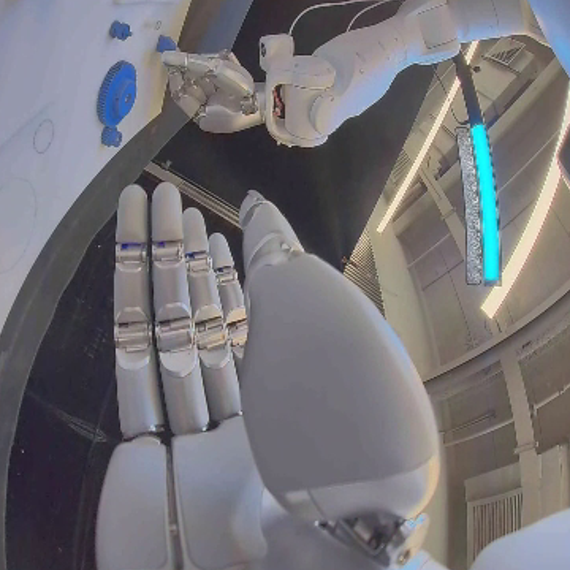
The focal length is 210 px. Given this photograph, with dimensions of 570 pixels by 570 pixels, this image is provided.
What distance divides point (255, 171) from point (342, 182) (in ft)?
1.751

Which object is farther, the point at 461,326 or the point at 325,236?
the point at 461,326

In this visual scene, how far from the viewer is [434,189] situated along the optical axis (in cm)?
212.7

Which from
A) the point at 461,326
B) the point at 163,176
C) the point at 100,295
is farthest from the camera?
the point at 461,326

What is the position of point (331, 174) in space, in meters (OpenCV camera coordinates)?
(0.278, -0.522, 1.187)

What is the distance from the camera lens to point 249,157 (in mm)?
1027

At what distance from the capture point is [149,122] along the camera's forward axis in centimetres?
29.0

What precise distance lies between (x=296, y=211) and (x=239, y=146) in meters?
0.444

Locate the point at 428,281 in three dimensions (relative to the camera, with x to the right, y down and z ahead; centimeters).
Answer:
(193.9, -4.0, 252.1)

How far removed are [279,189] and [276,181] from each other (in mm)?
41

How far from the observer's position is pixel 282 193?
45.88 inches

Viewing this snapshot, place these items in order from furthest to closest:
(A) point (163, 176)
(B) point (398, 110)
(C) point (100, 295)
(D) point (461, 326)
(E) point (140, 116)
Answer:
(D) point (461, 326) > (B) point (398, 110) > (A) point (163, 176) > (C) point (100, 295) > (E) point (140, 116)

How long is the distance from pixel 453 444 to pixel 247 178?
2.793 meters

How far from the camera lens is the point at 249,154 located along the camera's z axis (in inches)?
40.12

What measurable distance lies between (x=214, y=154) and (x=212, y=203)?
0.221 m

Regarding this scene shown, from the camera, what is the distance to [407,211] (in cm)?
290.6

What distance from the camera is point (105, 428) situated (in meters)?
0.505

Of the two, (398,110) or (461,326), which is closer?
(398,110)

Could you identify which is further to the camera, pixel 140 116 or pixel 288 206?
pixel 288 206

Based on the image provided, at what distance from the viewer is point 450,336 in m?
2.078

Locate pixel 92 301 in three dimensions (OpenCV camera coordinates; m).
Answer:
(-0.700, 0.050, 0.590)

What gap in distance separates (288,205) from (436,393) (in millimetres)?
1814

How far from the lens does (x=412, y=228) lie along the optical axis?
2.876 metres
